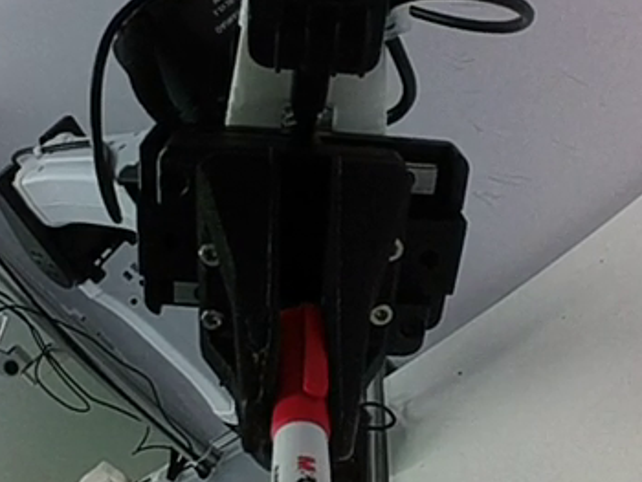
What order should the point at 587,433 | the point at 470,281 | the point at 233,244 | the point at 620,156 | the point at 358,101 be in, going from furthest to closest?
the point at 470,281
the point at 620,156
the point at 587,433
the point at 358,101
the point at 233,244

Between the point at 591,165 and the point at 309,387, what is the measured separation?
2.193 feet

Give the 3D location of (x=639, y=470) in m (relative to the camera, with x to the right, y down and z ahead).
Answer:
(0.240, 0.174, 0.415)

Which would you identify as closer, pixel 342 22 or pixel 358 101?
pixel 342 22

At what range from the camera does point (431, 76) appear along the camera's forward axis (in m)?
0.664

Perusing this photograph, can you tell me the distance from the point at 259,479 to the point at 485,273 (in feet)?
1.278

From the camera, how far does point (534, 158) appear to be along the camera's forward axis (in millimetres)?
695

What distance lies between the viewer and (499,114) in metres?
0.676

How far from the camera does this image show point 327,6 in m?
0.150

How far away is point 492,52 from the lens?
64.9 centimetres

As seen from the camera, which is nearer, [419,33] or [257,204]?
[257,204]

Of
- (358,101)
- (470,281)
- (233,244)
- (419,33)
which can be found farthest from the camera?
(470,281)

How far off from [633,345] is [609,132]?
0.276 m

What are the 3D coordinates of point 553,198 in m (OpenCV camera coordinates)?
(0.275, -0.048, 0.713)

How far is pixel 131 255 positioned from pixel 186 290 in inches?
13.67

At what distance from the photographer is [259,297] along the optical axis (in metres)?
0.138

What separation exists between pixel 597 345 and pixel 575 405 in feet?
0.234

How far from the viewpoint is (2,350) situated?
2.812ft

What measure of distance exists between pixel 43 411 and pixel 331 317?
1418 mm

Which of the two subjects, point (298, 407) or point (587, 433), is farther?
point (587, 433)

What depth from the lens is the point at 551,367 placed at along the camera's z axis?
58.4 cm

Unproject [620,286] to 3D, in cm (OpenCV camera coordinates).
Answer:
(30.4, 4.9, 59.3)

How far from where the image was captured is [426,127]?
687 mm
